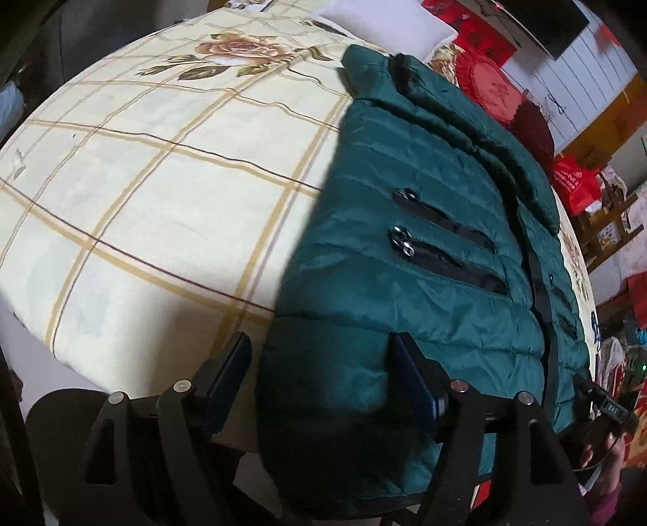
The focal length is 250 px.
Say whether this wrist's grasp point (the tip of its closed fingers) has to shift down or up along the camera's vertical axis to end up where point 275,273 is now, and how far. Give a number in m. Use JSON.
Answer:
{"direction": "up", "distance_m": 0.033}

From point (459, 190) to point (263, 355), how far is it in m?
0.21

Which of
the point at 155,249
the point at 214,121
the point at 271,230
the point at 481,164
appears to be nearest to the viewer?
the point at 155,249

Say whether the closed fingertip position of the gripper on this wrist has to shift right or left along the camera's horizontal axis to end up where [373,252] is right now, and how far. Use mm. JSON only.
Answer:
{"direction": "right", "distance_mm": 26}

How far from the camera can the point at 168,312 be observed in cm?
11.1

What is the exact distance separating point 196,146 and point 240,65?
19.3 cm

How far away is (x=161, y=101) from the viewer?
0.17 metres

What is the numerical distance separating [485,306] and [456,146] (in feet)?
0.72

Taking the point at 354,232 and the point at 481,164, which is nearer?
the point at 354,232

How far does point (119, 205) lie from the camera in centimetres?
12.0

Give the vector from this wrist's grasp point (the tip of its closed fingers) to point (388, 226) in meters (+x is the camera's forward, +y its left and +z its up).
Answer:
(0.012, -0.039, 0.061)

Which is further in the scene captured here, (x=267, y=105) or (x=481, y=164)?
(x=481, y=164)

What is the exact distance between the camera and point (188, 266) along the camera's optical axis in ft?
0.41

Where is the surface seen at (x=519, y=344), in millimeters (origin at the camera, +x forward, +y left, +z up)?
(128, -136, -51)

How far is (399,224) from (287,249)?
0.07 meters

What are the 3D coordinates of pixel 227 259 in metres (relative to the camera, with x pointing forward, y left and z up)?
(0.134, 0.055, 0.007)

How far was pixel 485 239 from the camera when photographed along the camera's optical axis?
0.18 m

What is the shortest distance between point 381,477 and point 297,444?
0.04m

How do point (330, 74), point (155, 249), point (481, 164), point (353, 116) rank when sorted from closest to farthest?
point (155, 249), point (353, 116), point (481, 164), point (330, 74)

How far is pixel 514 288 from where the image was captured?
157 mm

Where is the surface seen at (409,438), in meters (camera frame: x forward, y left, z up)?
(0.089, -0.038, -0.075)

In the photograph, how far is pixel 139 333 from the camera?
101 millimetres

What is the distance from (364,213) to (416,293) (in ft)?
0.17

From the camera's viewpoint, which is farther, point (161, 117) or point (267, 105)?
point (267, 105)

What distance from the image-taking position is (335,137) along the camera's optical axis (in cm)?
21.4

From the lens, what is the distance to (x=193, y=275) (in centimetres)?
12.4

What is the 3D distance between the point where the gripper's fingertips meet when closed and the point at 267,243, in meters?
0.06
